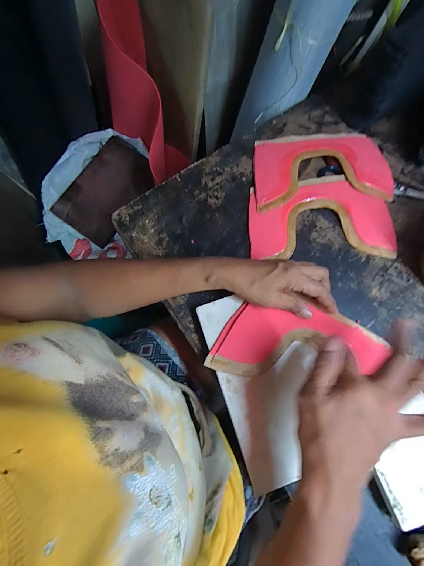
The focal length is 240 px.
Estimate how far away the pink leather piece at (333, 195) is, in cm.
37.0
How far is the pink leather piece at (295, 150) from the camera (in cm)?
38.6
